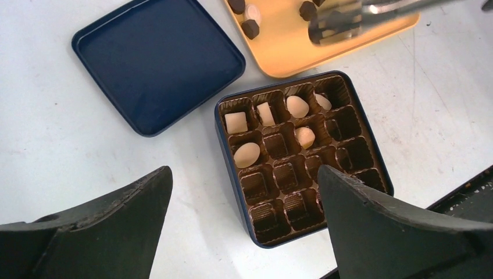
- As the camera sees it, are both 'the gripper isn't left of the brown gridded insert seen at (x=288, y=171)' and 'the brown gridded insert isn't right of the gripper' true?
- No.
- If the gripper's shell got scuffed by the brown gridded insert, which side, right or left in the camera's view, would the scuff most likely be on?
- Right.
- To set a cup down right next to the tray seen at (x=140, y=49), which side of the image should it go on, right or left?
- Left.
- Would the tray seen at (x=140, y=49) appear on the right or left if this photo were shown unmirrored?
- Left.
